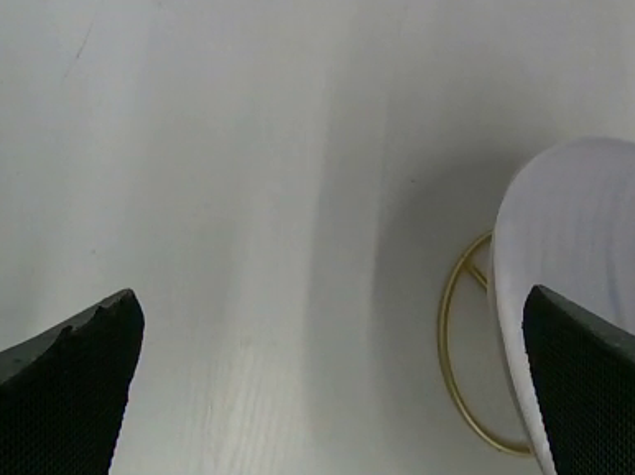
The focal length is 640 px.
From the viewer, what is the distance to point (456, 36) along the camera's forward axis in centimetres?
41.1

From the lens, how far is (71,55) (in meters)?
0.294

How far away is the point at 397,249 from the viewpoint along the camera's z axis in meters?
0.364

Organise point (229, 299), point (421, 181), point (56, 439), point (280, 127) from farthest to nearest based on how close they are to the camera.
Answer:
point (421, 181) > point (280, 127) > point (229, 299) > point (56, 439)

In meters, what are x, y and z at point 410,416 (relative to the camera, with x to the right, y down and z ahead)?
(0.051, 0.098, 0.351)

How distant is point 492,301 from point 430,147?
0.139 m

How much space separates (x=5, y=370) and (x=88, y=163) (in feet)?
0.683

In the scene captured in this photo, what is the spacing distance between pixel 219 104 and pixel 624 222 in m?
0.197

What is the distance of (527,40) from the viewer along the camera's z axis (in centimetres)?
44.5

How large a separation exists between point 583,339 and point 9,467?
0.306 ft

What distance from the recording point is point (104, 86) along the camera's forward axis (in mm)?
299

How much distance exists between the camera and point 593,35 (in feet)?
1.580

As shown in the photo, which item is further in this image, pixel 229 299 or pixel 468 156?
pixel 468 156

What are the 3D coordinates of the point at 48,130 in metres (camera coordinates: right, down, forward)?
(-0.118, -0.047, 0.285)

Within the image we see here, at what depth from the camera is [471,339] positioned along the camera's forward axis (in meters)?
0.379

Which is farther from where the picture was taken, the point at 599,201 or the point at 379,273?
the point at 379,273

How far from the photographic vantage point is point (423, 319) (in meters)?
0.365
